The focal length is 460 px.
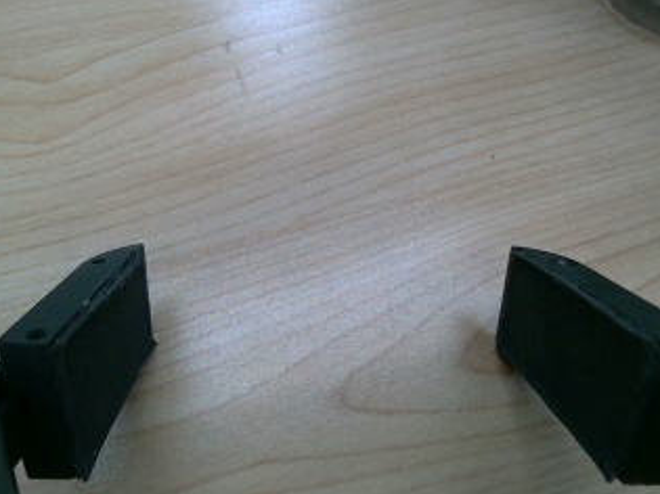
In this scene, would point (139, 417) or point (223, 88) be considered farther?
point (223, 88)

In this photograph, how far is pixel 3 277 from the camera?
10.3cm

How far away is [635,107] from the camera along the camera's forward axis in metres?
0.148

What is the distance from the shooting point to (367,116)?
137 mm

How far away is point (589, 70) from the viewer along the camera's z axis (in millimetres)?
154

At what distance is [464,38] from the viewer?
0.515 feet

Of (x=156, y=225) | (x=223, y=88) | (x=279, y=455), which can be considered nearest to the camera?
(x=279, y=455)

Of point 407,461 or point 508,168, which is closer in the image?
point 407,461

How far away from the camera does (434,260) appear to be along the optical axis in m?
0.117

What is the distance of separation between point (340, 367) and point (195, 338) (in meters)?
0.033

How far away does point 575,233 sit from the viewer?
0.406 ft

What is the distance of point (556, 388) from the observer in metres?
0.077

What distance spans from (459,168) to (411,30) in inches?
2.31

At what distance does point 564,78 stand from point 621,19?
4.0 centimetres

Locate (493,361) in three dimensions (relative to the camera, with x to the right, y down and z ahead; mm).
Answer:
(36, 26, 106)

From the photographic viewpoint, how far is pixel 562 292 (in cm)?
7.5

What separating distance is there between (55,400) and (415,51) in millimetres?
143

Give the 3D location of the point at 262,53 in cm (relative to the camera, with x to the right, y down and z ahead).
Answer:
(-2.2, -6.3, 14.6)

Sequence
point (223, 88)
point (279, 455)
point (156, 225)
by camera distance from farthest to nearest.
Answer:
point (223, 88)
point (156, 225)
point (279, 455)

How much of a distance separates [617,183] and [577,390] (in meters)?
0.084

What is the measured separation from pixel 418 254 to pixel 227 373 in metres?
0.055

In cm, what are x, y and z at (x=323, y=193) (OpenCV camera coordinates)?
(-0.2, -1.4, 12.3)

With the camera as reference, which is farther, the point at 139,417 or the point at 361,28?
the point at 361,28
